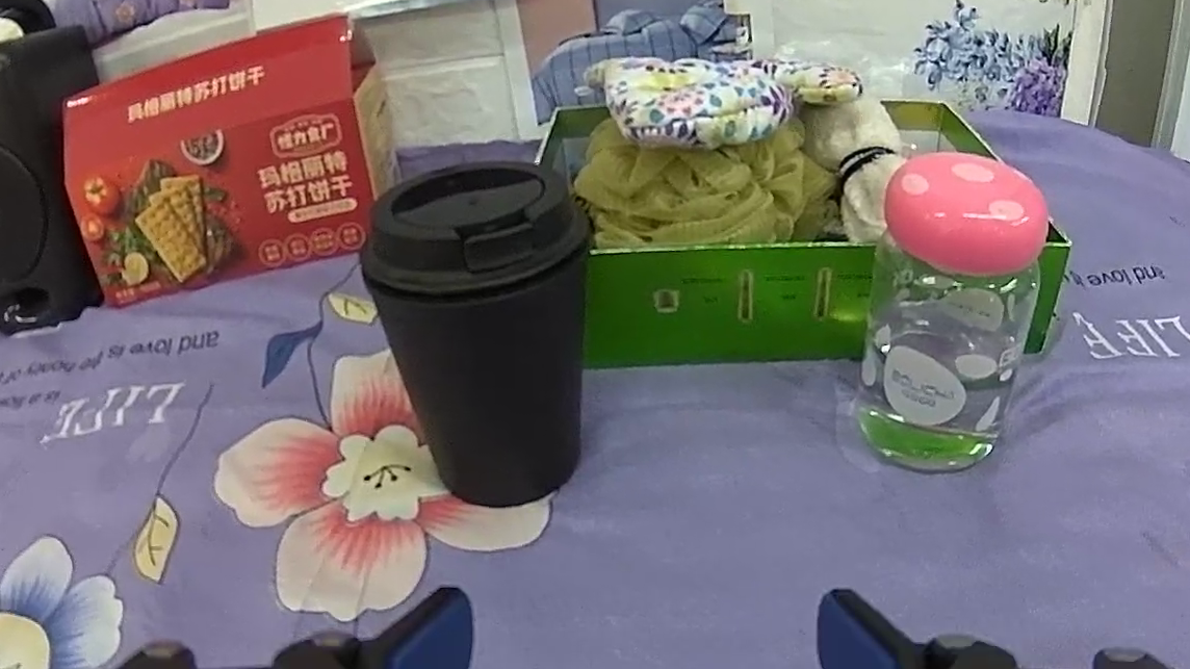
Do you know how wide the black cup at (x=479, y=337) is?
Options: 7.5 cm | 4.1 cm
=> 7.5 cm
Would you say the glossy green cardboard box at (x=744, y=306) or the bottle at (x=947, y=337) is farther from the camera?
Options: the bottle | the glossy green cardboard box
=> the glossy green cardboard box
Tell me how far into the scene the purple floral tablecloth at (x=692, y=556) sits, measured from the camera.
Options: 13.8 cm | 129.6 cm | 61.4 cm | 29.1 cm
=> 29.1 cm
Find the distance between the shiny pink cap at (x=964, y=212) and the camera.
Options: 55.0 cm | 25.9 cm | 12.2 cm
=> 25.9 cm
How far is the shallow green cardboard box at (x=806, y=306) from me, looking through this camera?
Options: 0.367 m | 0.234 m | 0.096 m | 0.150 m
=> 0.367 m
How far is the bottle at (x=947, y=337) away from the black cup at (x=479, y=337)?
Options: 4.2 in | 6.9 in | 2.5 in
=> 6.9 in
